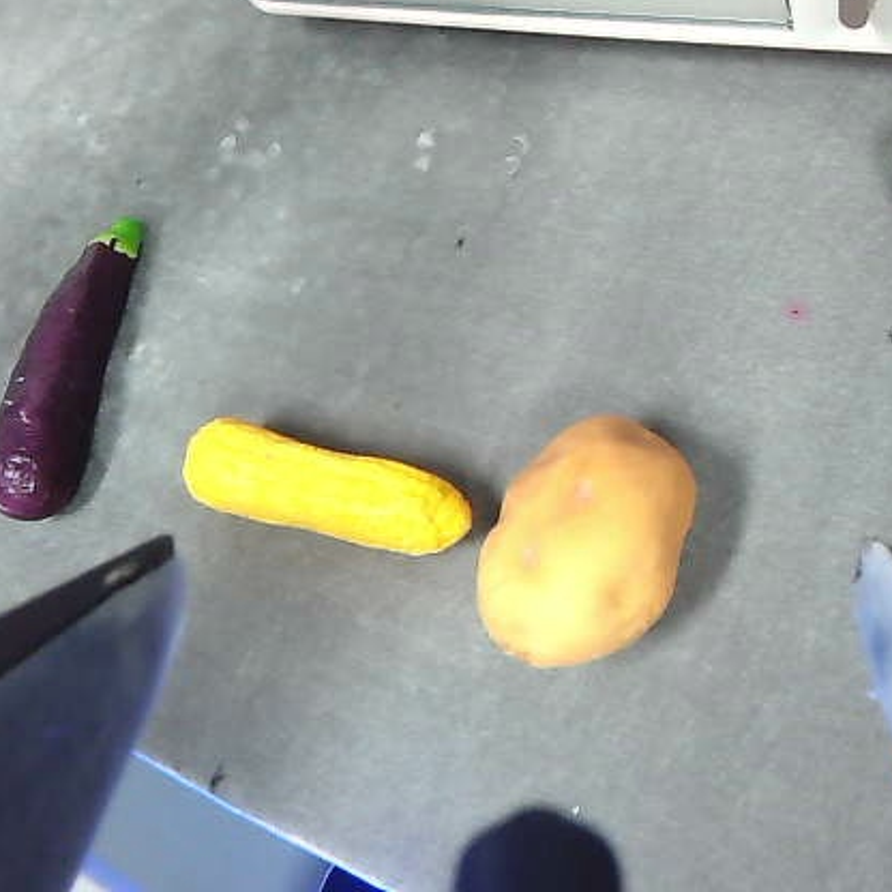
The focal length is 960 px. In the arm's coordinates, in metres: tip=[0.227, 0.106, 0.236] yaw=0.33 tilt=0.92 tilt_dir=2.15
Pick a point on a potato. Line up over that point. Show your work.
Potato: at (580, 558)
Spot straight below the gripper: (723, 775)
Error right in the image: about -0.032 m
Error up in the image: about 0.058 m
Image right, in the arm's axes = (cos(yaw), sin(yaw)) = (cos(0.33), sin(0.33)) = (0.946, 0.324)
Image up, in the arm's axes = (-sin(yaw), cos(yaw)) = (-0.324, 0.946)
Move = error right * image right + error up * image up = -0.032 * (0.946, 0.324) + 0.058 * (-0.324, 0.946) = (-0.049, 0.044) m
New position = tip + move = (0.227, 0.106) + (-0.049, 0.044) = (0.178, 0.150) m
Length of the move = sqrt((-0.049)^2 + 0.044^2) = 0.066 m
Lined up already (within 0.02 m)? 0.066 >= 0.02, so no
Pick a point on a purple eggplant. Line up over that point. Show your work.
Purple eggplant: at (46, 419)
Spot straight below the gripper: (723, 775)
Error right in the image: about -0.294 m
Error up in the image: about 0.158 m
Image right, in the arm's axes = (cos(yaw), sin(yaw)) = (cos(0.33), sin(0.33)) = (0.946, 0.324)
Image up, in the arm's axes = (-sin(yaw), cos(yaw)) = (-0.324, 0.946)
Move = error right * image right + error up * image up = -0.294 * (0.946, 0.324) + 0.158 * (-0.324, 0.946) = (-0.329, 0.054) m
New position = tip + move = (0.227, 0.106) + (-0.329, 0.054) = (-0.102, 0.160) m
Length of the move = sqrt((-0.329)^2 + 0.054^2) = 0.333 m
Lined up already (within 0.02 m)? 0.333 >= 0.02, so no
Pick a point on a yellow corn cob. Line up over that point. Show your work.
Yellow corn cob: at (251, 472)
Spot straight below the gripper: (723, 775)
Error right in the image: about -0.174 m
Error up in the image: about 0.112 m
Image right, in the arm's axes = (cos(yaw), sin(yaw)) = (cos(0.33), sin(0.33)) = (0.946, 0.324)
Image up, in the arm's axes = (-sin(yaw), cos(yaw)) = (-0.324, 0.946)
Move = error right * image right + error up * image up = -0.174 * (0.946, 0.324) + 0.112 * (-0.324, 0.946) = (-0.201, 0.050) m
New position = tip + move = (0.227, 0.106) + (-0.201, 0.050) = (0.026, 0.156) m
Length of the move = sqrt((-0.201)^2 + 0.050^2) = 0.207 m
Lined up already (within 0.02 m)? 0.207 >= 0.02, so no
